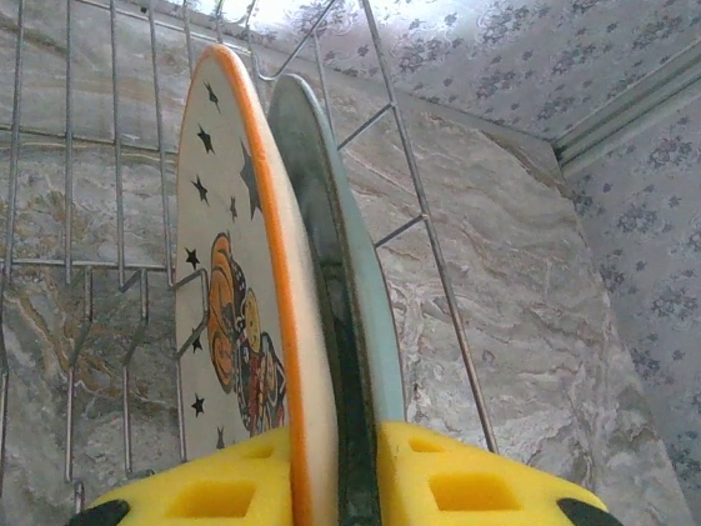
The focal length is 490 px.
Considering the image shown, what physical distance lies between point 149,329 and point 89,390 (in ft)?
0.147

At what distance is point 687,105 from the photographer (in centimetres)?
59.3

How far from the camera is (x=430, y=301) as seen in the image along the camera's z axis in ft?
1.352

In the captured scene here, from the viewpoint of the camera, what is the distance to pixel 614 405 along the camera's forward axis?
49.4 cm

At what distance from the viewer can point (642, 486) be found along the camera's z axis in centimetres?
46.7

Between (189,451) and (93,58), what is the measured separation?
0.882 ft

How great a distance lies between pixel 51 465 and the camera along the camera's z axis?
228mm

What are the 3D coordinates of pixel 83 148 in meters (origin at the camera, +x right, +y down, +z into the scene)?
(-0.167, -0.072, 0.299)

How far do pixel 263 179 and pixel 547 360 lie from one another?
1.450 ft

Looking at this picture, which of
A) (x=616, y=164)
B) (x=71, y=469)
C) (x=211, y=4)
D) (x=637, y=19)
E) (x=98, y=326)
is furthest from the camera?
(x=616, y=164)

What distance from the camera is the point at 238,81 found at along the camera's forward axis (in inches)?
4.10

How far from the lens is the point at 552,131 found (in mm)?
676

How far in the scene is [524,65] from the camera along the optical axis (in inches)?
21.38

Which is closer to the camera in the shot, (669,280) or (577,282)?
(577,282)

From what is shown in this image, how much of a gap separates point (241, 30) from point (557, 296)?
1.329 feet

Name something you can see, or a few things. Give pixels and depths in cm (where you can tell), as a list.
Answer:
- dish rack (69,151): 28.7 cm
- star plate (223,301)

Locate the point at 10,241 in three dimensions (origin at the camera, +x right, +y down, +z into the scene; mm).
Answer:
(-179, -11, 251)

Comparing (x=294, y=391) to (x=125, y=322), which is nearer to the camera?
(x=294, y=391)
